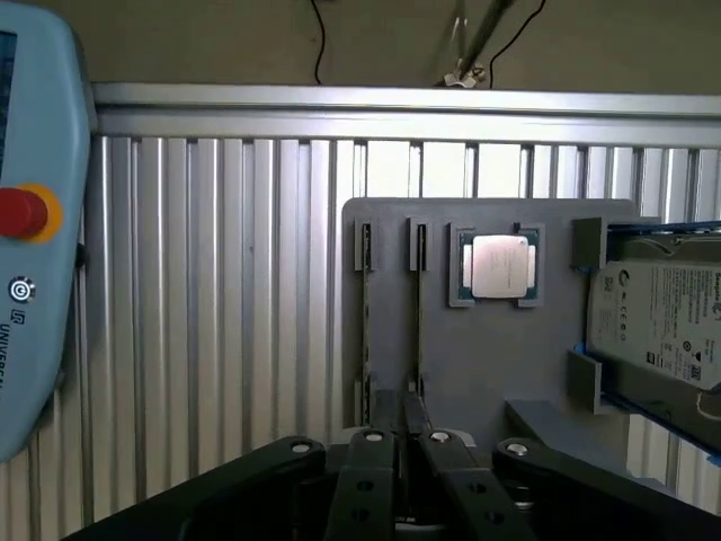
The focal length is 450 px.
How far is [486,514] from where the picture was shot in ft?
0.239

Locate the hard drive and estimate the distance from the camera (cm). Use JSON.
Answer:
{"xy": [659, 322], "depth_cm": 23.7}

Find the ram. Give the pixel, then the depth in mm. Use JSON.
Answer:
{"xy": [420, 327], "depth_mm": 310}

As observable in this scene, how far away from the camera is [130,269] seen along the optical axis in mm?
321

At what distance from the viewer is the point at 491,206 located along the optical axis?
1.018 ft

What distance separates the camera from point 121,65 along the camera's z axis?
113.7 centimetres

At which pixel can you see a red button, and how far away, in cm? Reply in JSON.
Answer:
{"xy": [18, 211], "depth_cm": 25.7}

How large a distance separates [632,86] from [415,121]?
3.696ft

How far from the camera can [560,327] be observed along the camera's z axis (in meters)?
0.315

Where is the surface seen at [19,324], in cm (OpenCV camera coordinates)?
(-21.9, 3.1, 28.3)

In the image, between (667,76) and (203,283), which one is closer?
(203,283)

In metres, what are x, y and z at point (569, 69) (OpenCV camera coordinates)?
(0.541, -0.532, 1.132)

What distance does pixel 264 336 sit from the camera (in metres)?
0.323

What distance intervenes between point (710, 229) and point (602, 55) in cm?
115.6

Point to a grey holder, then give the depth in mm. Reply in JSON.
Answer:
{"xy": [486, 382], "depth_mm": 317}

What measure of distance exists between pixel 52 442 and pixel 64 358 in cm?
6.4

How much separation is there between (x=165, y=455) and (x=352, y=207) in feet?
0.753

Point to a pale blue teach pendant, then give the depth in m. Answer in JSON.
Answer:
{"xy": [35, 225], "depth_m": 0.266}

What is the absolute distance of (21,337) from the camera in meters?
0.284

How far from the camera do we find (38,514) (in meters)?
0.333

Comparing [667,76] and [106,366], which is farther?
[667,76]

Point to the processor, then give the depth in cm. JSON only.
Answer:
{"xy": [500, 266], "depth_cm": 29.9}

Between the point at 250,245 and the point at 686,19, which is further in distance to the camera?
the point at 686,19
